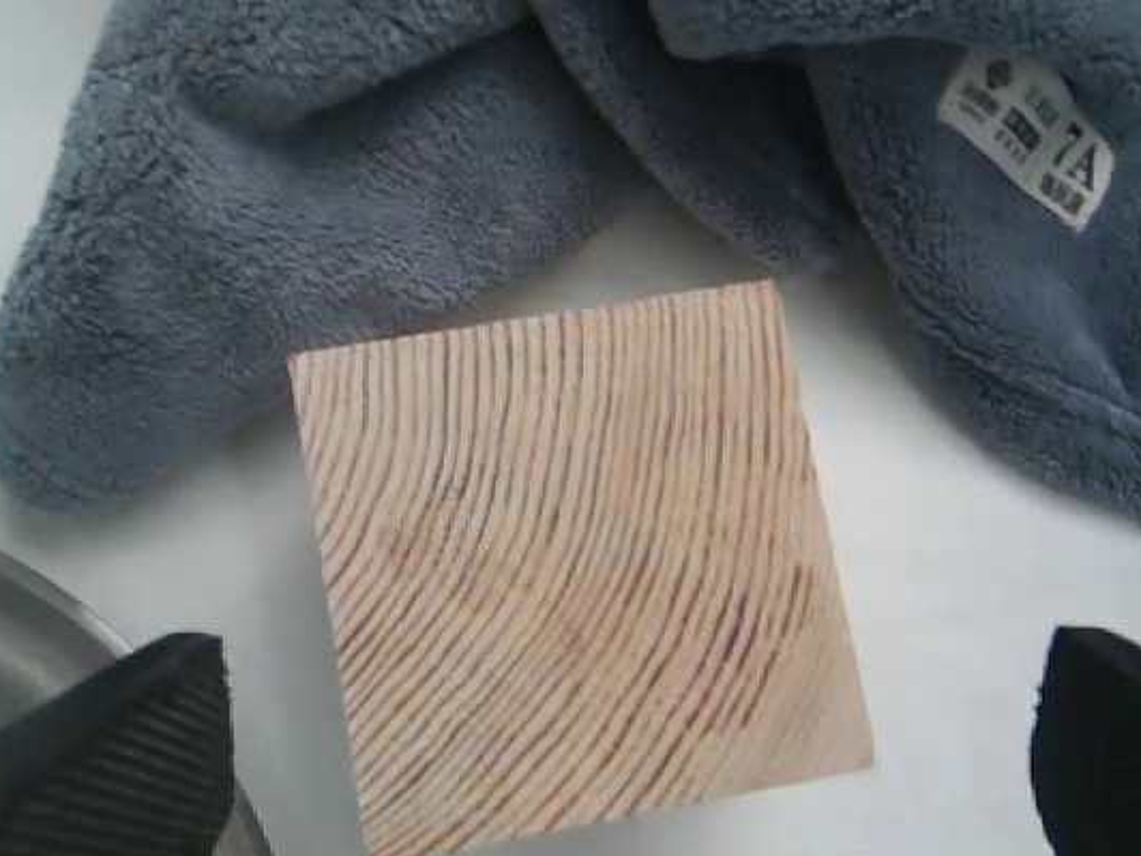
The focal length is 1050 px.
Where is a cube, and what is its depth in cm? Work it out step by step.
Pixel: (578, 567)
Endpoints: (536, 316), (622, 817)
Span in pixels = √((622 - 536)² + (817 - 316)²) = 508 px
Physical span ≈ 7.8 cm
Depth = focal length × physical span / span in pixels = 1050 × 7.8 / 508 = 16.1 cm
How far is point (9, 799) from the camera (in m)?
0.08
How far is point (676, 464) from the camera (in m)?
0.16
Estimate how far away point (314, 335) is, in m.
0.20
